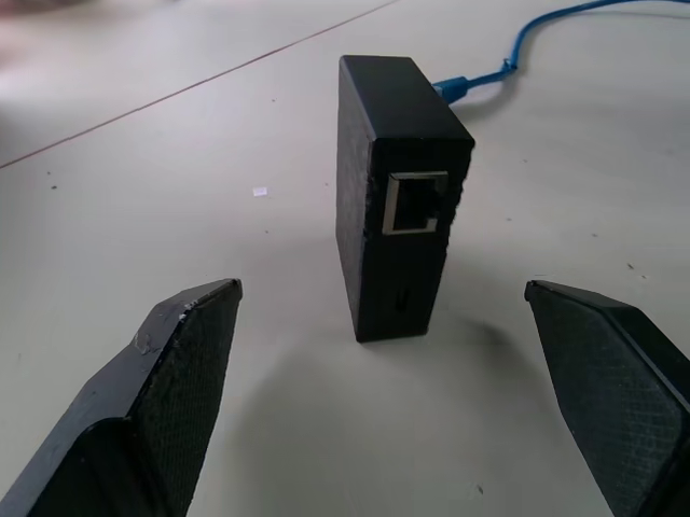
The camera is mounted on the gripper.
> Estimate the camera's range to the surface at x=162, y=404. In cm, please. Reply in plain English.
Depth: 6 cm.
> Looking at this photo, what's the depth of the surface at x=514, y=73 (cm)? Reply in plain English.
Depth: 23 cm.
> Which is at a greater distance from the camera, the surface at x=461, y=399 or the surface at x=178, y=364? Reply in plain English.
I'd go with the surface at x=461, y=399.
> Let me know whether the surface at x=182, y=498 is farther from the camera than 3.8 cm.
Yes
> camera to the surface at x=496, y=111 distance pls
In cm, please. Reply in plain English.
Around 20 cm.
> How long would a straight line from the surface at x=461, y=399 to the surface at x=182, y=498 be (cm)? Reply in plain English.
The distance is about 6 cm.
